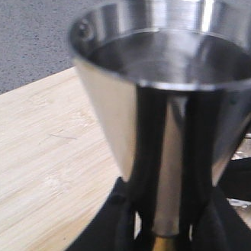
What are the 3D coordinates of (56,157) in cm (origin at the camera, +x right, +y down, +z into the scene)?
(-4.5, 2.1, 26.0)

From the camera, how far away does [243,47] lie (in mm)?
89

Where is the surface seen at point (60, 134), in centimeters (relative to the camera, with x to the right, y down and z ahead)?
(-4.6, 0.6, 27.7)

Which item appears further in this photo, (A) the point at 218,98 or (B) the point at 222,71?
(B) the point at 222,71

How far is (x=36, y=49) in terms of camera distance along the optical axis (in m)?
0.41

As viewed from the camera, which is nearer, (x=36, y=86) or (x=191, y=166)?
(x=191, y=166)

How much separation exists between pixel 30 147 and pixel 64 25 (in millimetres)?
230

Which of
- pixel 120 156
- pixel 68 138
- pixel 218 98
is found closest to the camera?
pixel 218 98

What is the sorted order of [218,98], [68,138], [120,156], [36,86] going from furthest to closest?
[36,86] > [68,138] > [120,156] > [218,98]

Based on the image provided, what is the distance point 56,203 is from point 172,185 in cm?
16.1

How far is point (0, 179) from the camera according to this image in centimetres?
24.6

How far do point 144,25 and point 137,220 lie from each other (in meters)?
0.05

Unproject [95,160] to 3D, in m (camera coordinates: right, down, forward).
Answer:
(-0.020, 0.023, 0.258)

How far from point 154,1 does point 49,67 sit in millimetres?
298

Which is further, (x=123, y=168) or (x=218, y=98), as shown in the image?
(x=123, y=168)

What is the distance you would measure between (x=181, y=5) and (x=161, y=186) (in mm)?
46

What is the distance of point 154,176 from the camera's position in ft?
0.27

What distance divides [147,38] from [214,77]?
0.02 metres

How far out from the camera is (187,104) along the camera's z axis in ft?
0.21

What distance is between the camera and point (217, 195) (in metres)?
0.10

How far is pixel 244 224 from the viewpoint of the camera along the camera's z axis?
8.2cm

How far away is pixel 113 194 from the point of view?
9.7 centimetres

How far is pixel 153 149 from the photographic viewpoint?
75 mm
